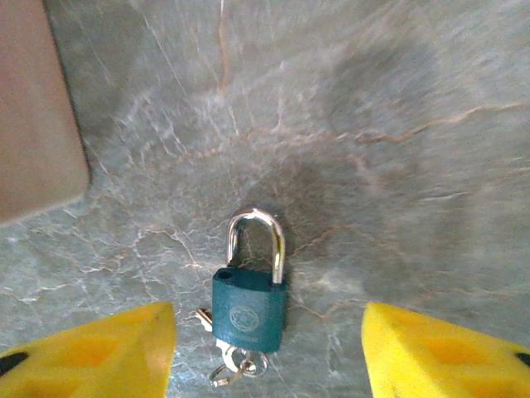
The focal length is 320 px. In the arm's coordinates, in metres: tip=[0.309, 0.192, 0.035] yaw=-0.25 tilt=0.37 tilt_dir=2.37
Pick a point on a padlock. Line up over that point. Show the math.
Padlock: at (248, 305)
Where the gripper would land: (280, 298)
Error right in the picture: about -0.009 m
Error up in the picture: about -0.003 m
Picture right, in the arm's axes = (cos(yaw), sin(yaw)) = (cos(-0.25), sin(-0.25)) = (0.969, -0.247)
Picture up, in the arm's axes = (-sin(yaw), cos(yaw)) = (0.247, 0.969)
Move = error right * picture right + error up * picture up = -0.009 * (0.969, -0.247) + (-0.003) * (0.247, 0.969) = (-0.009, -0.001) m
Goal = tip + move = (0.309, 0.192) + (-0.009, -0.001) = (0.300, 0.191) m
Distance to move = sqrt((-0.009)^2 + (-0.001)^2) = 0.009 m
Lined up already (within 0.02 m)? 0.009 < 0.02, so yes
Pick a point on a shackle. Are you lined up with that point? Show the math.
Shackle: at (258, 236)
Where the gripper would land: (280, 298)
Error right in the picture: about -0.009 m
Error up in the picture: about 0.016 m
Picture right, in the arm's axes = (cos(yaw), sin(yaw)) = (cos(-0.25), sin(-0.25)) = (0.969, -0.247)
Picture up, in the arm's axes = (-sin(yaw), cos(yaw)) = (0.247, 0.969)
Move = error right * picture right + error up * picture up = -0.009 * (0.969, -0.247) + 0.016 * (0.247, 0.969) = (-0.005, 0.018) m
Goal = tip + move = (0.309, 0.192) + (-0.005, 0.018) = (0.304, 0.210) m
Distance to move = sqrt((-0.005)^2 + 0.018^2) = 0.019 m
Lined up (within 0.02 m)? 0.019 < 0.02, so yes
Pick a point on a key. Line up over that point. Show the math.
Key: at (228, 365)
Where the gripper would land: (280, 298)
Error right in the picture: about -0.022 m
Error up in the picture: about -0.038 m
Picture right, in the arm's axes = (cos(yaw), sin(yaw)) = (cos(-0.25), sin(-0.25)) = (0.969, -0.247)
Picture up, in the arm's axes = (-sin(yaw), cos(yaw)) = (0.247, 0.969)
Move = error right * picture right + error up * picture up = -0.022 * (0.969, -0.247) + (-0.038) * (0.247, 0.969) = (-0.031, -0.031) m
Goal = tip + move = (0.309, 0.192) + (-0.031, -0.031) = (0.278, 0.161) m
Distance to move = sqrt((-0.031)^2 + (-0.031)^2) = 0.044 m
Lined up already (within 0.02 m)? 0.044 >= 0.02, so no
